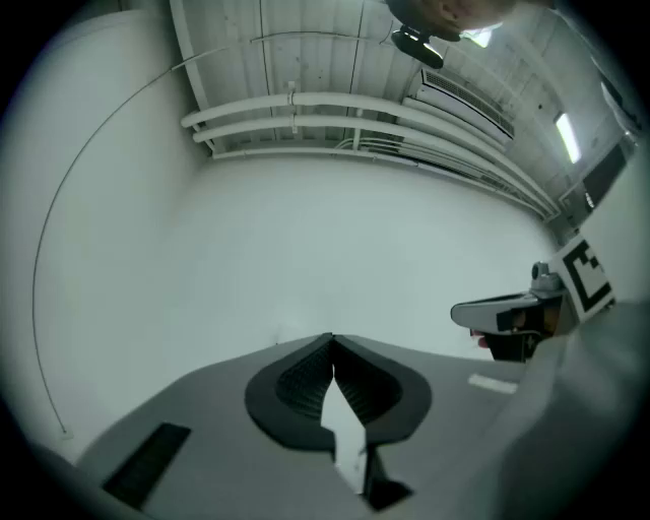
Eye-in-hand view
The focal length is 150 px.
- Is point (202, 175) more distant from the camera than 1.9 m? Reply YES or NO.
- NO
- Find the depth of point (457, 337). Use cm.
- Somewhere near 67.2 cm.
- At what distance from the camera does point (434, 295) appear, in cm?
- The depth is 76.9 cm.
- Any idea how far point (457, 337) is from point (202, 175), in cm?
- Close to 214.5 cm.
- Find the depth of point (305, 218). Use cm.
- It's 88.7 cm away.
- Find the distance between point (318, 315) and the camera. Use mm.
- It's 694 mm away.
